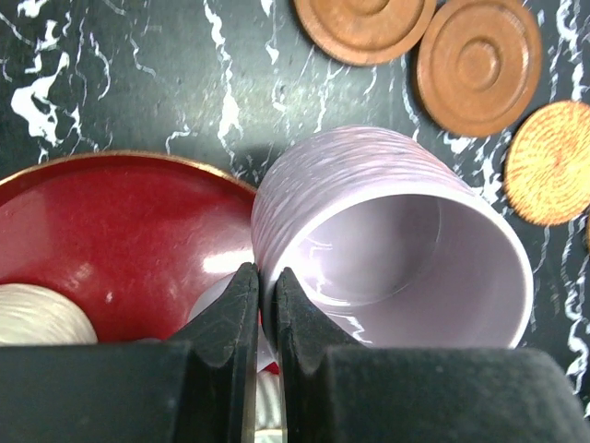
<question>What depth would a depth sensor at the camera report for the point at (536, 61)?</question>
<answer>32.6 centimetres.</answer>
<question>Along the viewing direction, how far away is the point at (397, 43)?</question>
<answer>29.3 centimetres from the camera.</answer>
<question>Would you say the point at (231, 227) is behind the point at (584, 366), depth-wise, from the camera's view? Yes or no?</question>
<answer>No</answer>
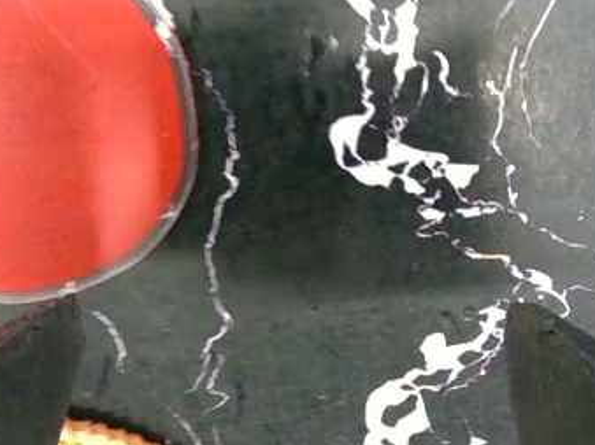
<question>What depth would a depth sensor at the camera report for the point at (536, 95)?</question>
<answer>14.8 centimetres.</answer>
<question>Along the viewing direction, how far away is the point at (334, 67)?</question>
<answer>14.5 centimetres from the camera.</answer>
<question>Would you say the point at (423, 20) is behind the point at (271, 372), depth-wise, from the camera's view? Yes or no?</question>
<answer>No</answer>
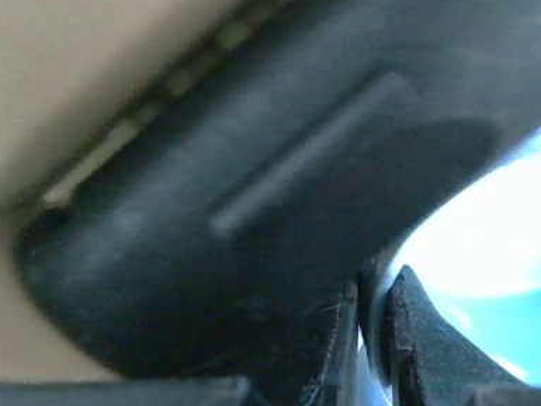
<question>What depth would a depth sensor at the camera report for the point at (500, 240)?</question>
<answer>17.2 centimetres.</answer>
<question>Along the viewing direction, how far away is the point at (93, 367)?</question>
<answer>10.2 centimetres from the camera.</answer>
